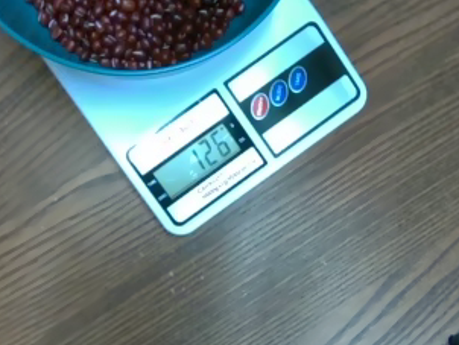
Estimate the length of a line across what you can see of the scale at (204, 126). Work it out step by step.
Physical span ~ 15.1 cm
Edges: (111, 152), (313, 9)
Span in the image = sqrt((313 - 111)**2 + (152 - 9)**2) = 247 px
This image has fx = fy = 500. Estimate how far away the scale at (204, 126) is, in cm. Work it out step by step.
Depth = focal length * physical span / span in the image = 500 * 15.1 / 247 = 30.6 cm
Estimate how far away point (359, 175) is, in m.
0.321
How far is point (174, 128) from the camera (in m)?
0.298
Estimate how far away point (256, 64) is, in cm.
30.0
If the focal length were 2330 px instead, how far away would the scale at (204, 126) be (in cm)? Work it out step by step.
Depth = focal length * physical span / span in the image = 2330 * 15.1 / 247 = 142.4 cm
